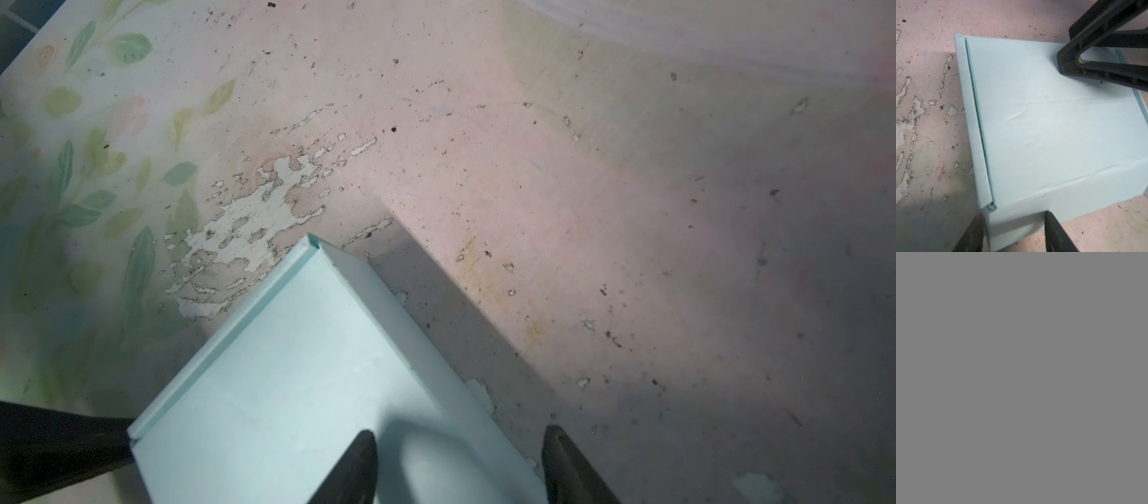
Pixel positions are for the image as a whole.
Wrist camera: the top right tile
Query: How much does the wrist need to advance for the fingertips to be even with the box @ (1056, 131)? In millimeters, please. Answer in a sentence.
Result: The remaining forward travel before the fingers are even with the box @ (1056, 131) is 27 mm.
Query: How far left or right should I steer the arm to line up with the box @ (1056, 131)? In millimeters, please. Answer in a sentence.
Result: The left-right offset of the box @ (1056, 131) with respect to the end effector is 31 mm right.
